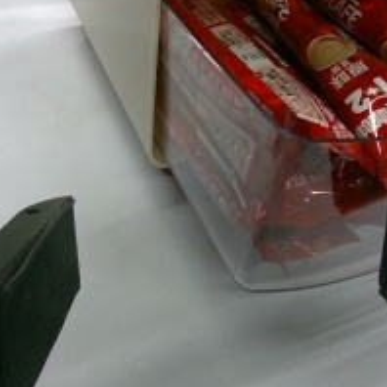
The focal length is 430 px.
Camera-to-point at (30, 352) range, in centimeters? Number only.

7.5

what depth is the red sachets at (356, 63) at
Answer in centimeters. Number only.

11.8

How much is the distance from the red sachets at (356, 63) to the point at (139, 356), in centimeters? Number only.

10.9

